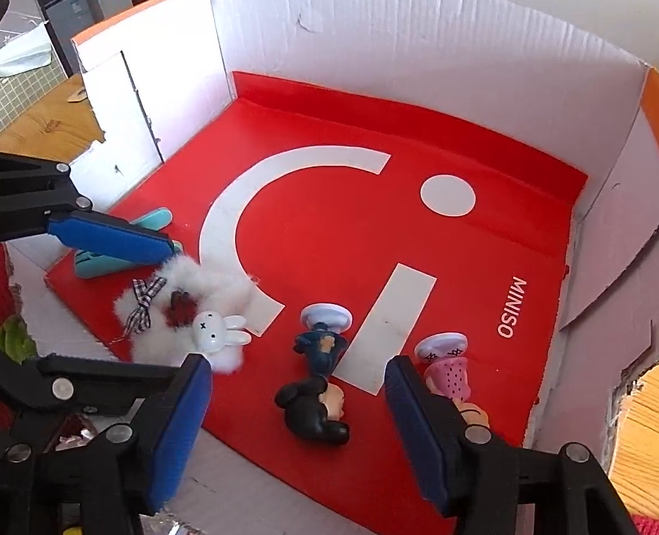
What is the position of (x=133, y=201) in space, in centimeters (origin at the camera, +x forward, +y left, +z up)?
(20.6, 12.5, 4.3)

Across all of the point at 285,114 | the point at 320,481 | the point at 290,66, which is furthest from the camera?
the point at 285,114

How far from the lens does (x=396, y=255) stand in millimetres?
176

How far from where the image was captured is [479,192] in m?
0.20

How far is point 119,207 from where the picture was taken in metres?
0.20

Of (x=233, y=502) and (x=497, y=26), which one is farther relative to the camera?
(x=497, y=26)

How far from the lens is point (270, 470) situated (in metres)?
0.12

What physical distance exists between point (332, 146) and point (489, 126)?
10.0 cm

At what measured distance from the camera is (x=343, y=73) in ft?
0.68

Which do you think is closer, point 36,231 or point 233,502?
point 233,502

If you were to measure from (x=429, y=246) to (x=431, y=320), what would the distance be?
4.2 cm

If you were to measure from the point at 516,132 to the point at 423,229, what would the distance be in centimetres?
8.2

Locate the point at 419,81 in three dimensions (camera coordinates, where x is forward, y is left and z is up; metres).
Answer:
(0.188, -0.055, 0.108)

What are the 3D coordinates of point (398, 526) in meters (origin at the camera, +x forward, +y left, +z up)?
(0.102, -0.027, -0.091)

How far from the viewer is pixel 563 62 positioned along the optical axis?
0.431ft

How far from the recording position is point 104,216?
0.14 meters

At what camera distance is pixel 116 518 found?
4.5 cm

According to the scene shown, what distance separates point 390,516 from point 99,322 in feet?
0.51

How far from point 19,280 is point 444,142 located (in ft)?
0.82

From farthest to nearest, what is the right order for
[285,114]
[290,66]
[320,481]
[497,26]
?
[285,114], [290,66], [497,26], [320,481]

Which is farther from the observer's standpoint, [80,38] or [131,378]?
[80,38]

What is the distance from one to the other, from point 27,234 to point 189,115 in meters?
0.15

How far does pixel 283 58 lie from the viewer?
0.714ft
